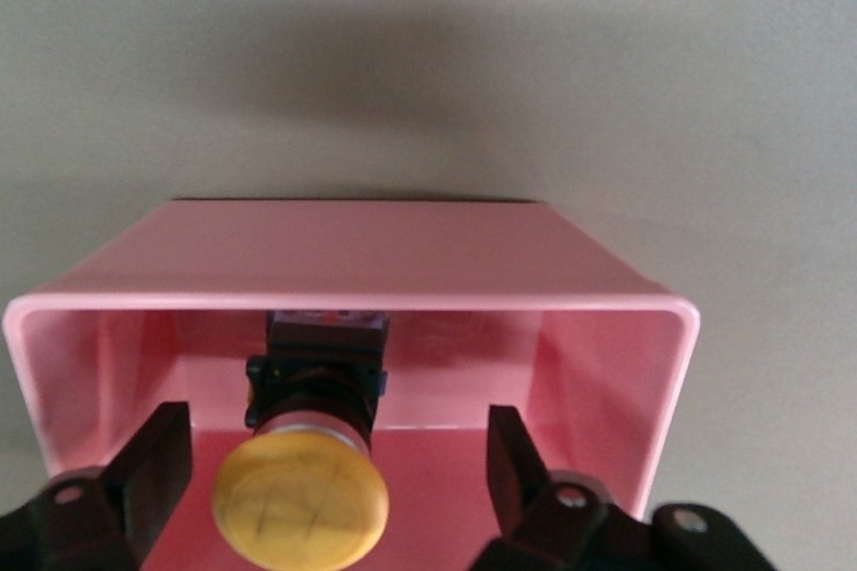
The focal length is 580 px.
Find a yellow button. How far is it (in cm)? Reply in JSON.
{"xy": [299, 502], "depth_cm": 12.0}
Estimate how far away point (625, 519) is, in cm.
10.9
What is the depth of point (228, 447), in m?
0.209
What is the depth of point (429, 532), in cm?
18.5
